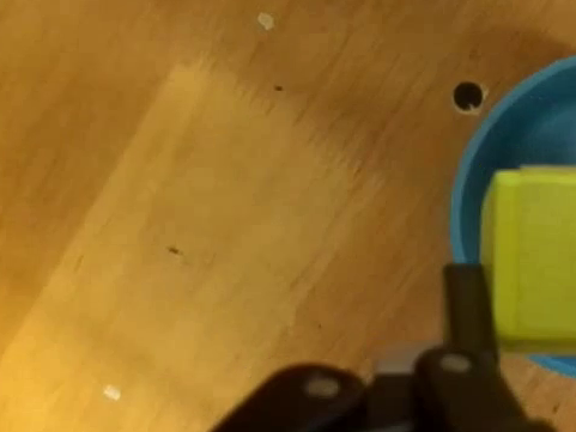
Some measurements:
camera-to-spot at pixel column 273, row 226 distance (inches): 11.9
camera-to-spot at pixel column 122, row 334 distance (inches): 12.7
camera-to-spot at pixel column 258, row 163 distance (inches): 11.9
